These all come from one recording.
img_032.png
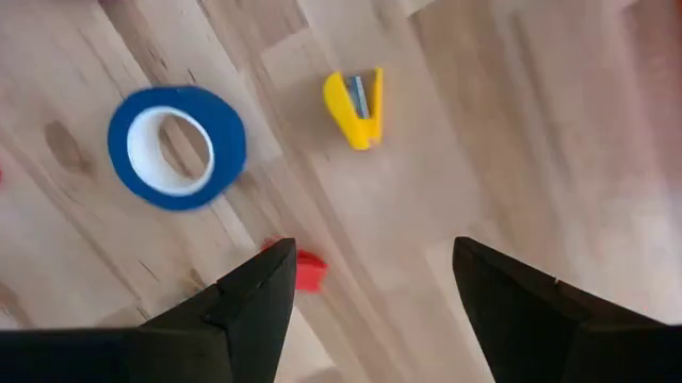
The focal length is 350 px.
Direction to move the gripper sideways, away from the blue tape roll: right.
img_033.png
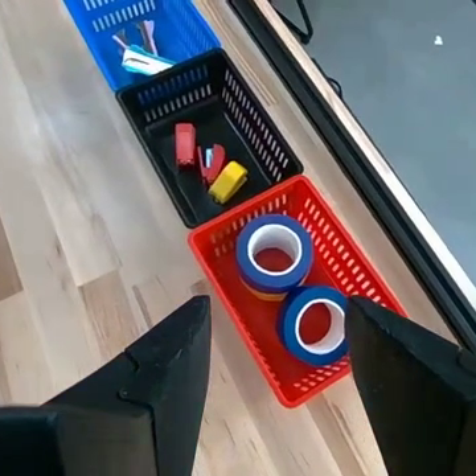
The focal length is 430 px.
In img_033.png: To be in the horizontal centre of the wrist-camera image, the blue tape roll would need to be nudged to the left.
